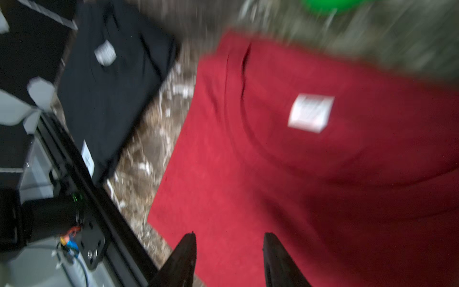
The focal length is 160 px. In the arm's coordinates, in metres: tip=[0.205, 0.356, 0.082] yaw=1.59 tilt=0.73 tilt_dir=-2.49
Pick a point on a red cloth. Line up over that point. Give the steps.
Red cloth: pixel (351, 190)
Where the gripper would land: (258, 213)
Error right in the picture ≈ 0.070 m
Error up in the picture ≈ 0.024 m
Picture right, in the arm's axes = (cos(yaw), sin(yaw)) = (cos(1.59), sin(1.59)) = (-0.019, 1.000)
Picture up, in the arm's axes = (-sin(yaw), cos(yaw)) = (-1.000, -0.019)
Move = error right · picture right + error up · picture up = 0.070 · (-0.019, 1.000) + 0.024 · (-1.000, -0.019) = (-0.025, 0.070) m
Target = tip + move = (0.205, 0.356) + (-0.025, 0.070) = (0.180, 0.426) m
Length of the move = √((-0.025)² + 0.070²) = 0.074 m
Already lined up (within 0.02 m)? 0.074 ≥ 0.02, so no
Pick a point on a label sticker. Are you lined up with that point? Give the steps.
Label sticker: pixel (311, 108)
Where the gripper would land: (258, 213)
Error right in the picture ≈ 0.048 m
Error up in the picture ≈ 0.083 m
Picture right, in the arm's axes = (cos(yaw), sin(yaw)) = (cos(1.59), sin(1.59)) = (-0.019, 1.000)
Picture up, in the arm's axes = (-sin(yaw), cos(yaw)) = (-1.000, -0.019)
Move = error right · picture right + error up · picture up = 0.048 · (-0.019, 1.000) + 0.083 · (-1.000, -0.019) = (-0.084, 0.046) m
Target = tip + move = (0.205, 0.356) + (-0.084, 0.046) = (0.121, 0.402) m
Length of the move = √((-0.084)² + 0.046²) = 0.096 m
Lined up (within 0.02 m)? 0.096 ≥ 0.02, so no
